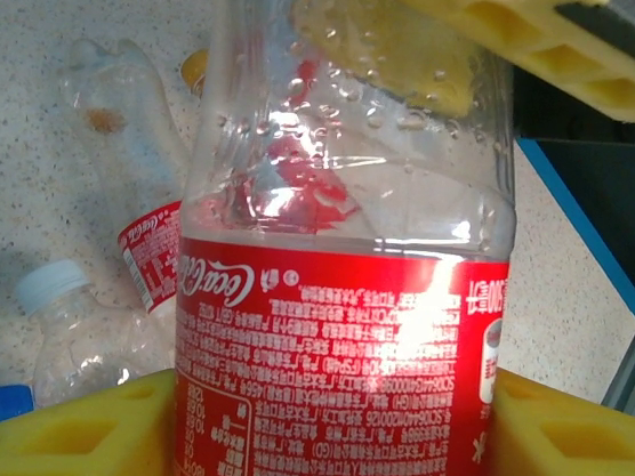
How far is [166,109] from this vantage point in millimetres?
328

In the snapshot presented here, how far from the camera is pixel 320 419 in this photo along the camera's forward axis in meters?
0.061

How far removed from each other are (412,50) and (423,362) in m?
0.046

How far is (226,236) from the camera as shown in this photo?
0.064 meters

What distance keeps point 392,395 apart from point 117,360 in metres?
0.227

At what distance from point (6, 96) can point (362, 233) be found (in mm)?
304

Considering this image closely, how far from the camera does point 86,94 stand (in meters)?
0.300

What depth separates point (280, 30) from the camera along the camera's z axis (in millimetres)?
67

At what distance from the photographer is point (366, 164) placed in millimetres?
64

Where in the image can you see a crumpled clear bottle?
(126, 107)

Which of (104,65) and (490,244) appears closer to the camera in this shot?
(490,244)

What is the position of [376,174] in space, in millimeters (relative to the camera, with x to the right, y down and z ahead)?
(9, -9, 64)

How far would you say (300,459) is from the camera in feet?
0.201

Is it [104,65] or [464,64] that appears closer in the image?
[464,64]

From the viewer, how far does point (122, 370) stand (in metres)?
0.246

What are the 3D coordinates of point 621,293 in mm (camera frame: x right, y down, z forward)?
(401, 74, 578)

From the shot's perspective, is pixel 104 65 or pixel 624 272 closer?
pixel 104 65

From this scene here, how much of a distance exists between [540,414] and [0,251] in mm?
268
